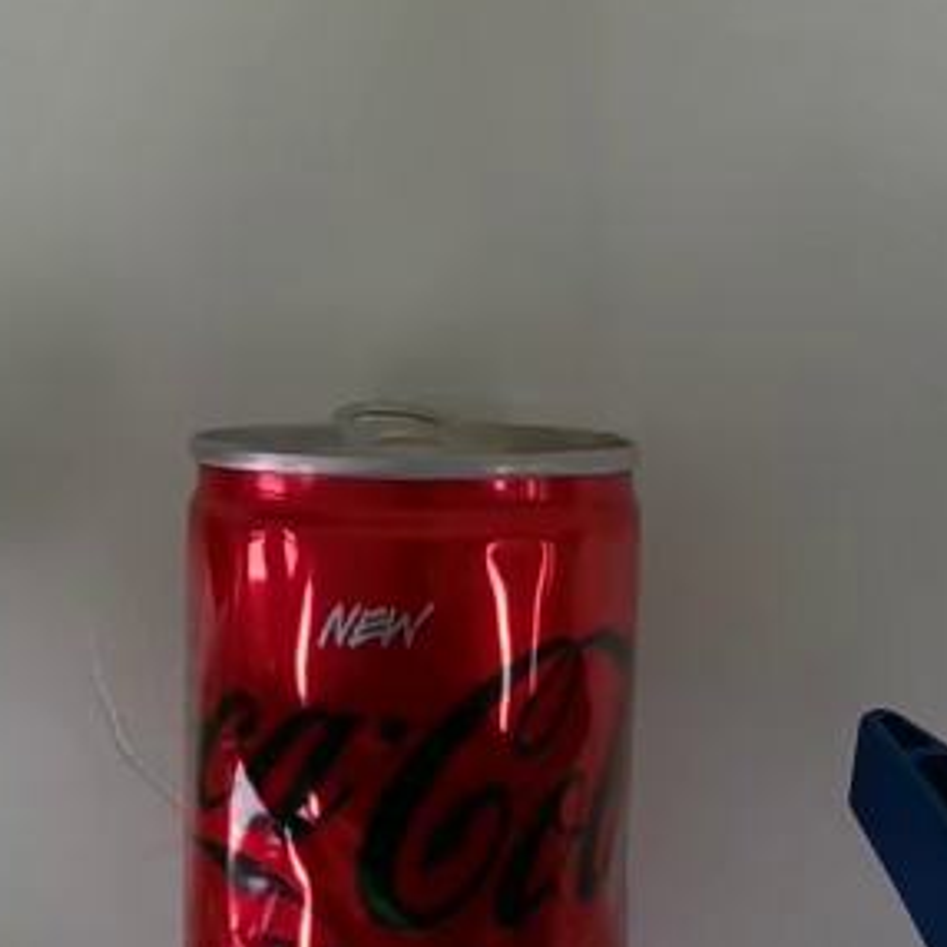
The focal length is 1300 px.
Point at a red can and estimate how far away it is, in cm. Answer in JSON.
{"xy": [412, 799], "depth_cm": 12.8}
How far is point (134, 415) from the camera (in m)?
0.187
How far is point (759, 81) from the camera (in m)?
0.172
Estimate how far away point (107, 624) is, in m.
0.188
